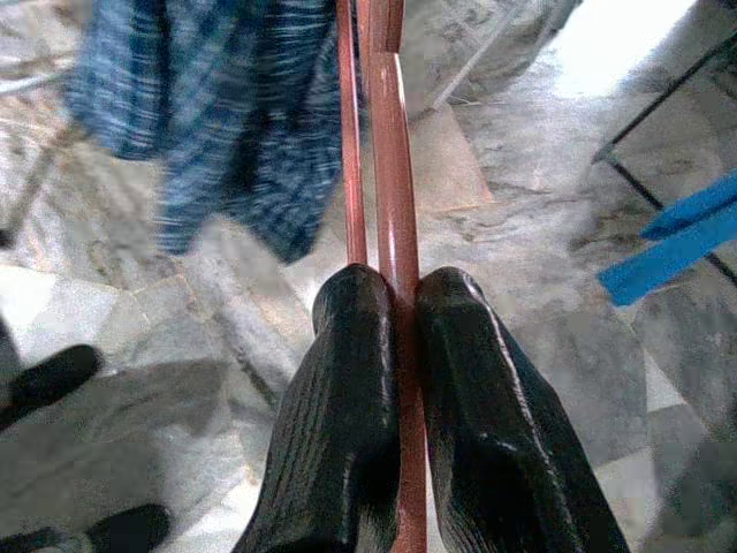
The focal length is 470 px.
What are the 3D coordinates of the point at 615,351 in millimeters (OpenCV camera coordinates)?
(522, 171, 989)

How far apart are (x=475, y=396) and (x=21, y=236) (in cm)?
100.3

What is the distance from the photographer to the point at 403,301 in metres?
0.095

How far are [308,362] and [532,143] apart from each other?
1.252 m

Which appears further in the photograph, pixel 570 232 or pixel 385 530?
pixel 570 232

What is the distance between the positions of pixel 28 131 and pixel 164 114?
888 mm

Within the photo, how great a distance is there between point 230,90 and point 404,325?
220mm

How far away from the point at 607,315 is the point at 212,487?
0.855 metres

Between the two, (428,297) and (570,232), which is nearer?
(428,297)

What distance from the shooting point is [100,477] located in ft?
2.340

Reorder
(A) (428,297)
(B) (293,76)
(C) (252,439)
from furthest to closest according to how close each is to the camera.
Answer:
(C) (252,439)
(B) (293,76)
(A) (428,297)

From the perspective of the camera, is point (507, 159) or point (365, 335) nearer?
point (365, 335)

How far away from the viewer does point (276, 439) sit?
0.203 ft

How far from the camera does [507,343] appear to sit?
7.1 cm

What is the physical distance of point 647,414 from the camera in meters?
0.948

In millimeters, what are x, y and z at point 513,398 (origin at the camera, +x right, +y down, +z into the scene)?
(19, 17, 61)

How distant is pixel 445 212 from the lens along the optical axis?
3.419ft

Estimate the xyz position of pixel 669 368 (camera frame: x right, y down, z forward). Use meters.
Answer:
(0.645, 0.208, 1.001)

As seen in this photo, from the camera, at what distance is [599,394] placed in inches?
37.11

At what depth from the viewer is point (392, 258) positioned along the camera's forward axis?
10.0cm

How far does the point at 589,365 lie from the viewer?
3.159ft

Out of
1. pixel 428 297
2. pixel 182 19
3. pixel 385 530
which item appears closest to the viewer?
pixel 385 530

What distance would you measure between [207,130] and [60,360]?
26.21 inches
